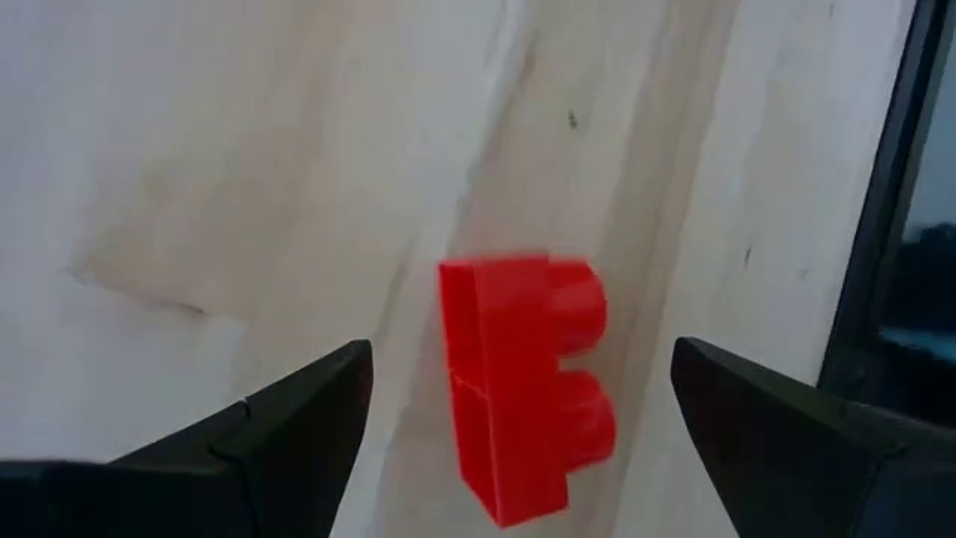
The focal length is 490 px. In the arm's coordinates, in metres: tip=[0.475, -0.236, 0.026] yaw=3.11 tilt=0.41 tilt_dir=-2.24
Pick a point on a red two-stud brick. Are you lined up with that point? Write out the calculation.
Red two-stud brick: at (525, 381)
Going straight down, the gripper lands at: (525, 356)
Gap right in the picture ≈ -0.001 m
Gap up in the picture ≈ -0.006 m
Picture right, in the arm's axes = (cos(yaw), sin(yaw)) = (cos(3.11), sin(3.11)) = (-1.000, 0.032)
Picture up, in the arm's axes = (-sin(yaw), cos(yaw)) = (-0.032, -1.000)
Move = gap right * picture right + gap up * picture up = -0.001 * (-1.000, 0.032) + (-0.006) * (-0.032, -1.000) = (0.001, 0.006) m
New position = tip + move = (0.475, -0.236) + (0.001, 0.006) = (0.476, -0.230) m
Length of the move = sqrt(0.001^2 + 0.006^2) = 0.006 m
Lined up (within 0.02 m)? 0.006 < 0.02, so yes
